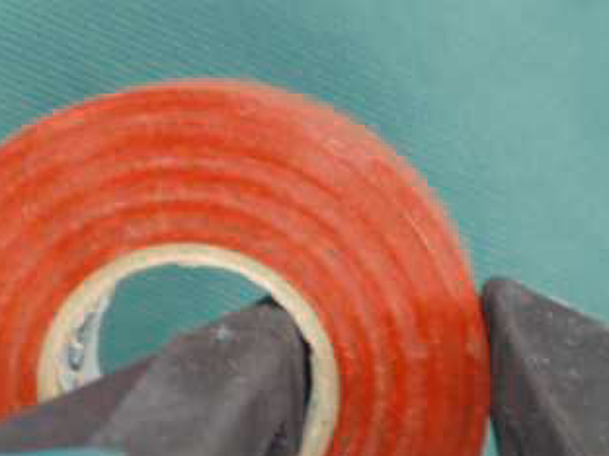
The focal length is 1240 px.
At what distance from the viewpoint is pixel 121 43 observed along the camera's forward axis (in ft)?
0.74

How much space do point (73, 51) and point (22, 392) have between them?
0.12 metres

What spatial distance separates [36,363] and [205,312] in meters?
0.09

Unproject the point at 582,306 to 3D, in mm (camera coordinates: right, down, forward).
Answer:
(50, 14, 221)

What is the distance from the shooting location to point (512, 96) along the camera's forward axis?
0.721 feet

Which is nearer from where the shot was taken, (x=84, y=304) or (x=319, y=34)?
(x=84, y=304)

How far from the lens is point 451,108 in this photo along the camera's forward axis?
22.1 centimetres

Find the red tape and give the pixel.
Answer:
(401, 349)

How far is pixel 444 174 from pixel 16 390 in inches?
4.61

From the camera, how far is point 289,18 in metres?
0.22

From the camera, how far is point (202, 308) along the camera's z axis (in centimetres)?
22.5

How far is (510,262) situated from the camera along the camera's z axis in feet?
0.73

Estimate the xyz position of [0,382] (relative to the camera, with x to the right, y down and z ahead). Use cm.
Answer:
(-2.9, 1.5, 12.2)

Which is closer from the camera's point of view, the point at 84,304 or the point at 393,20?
the point at 84,304

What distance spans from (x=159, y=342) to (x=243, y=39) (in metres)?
0.06

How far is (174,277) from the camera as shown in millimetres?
226

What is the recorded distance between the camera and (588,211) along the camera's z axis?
22.0 cm
